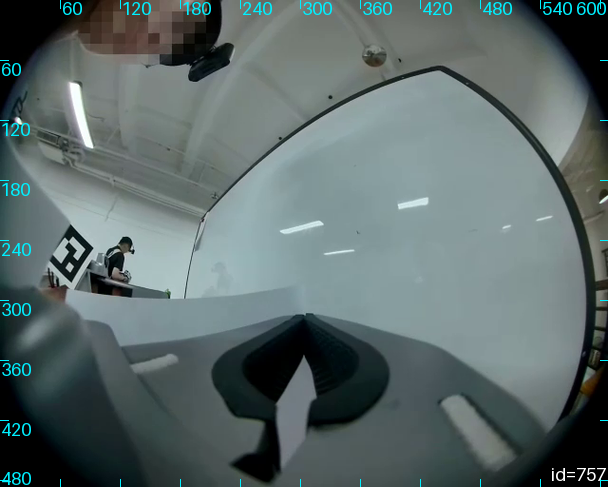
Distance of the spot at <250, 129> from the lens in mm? About 2029 mm.
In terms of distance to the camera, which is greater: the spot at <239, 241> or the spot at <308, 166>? The spot at <239, 241>, I'd say.
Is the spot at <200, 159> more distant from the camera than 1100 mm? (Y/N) Y
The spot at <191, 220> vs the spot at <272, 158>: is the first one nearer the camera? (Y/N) N
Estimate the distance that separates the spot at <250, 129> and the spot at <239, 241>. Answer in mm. The distance is about 2689 mm.
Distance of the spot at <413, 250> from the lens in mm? The spot at <413, 250> sits about 111 mm away.
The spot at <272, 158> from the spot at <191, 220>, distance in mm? Roughly 3697 mm in a straight line.
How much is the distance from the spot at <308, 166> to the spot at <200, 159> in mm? It's about 3494 mm.
